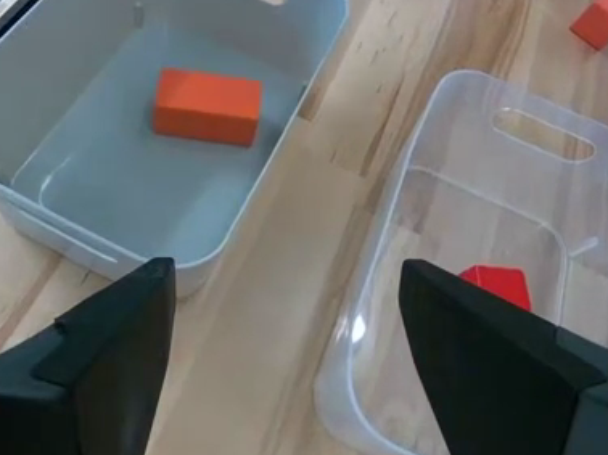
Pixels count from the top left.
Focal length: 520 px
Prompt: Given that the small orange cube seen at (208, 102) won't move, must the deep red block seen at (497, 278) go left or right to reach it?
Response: left

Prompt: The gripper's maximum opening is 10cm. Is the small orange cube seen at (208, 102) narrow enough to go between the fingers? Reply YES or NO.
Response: YES

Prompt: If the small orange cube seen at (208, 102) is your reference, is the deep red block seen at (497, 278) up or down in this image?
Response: down

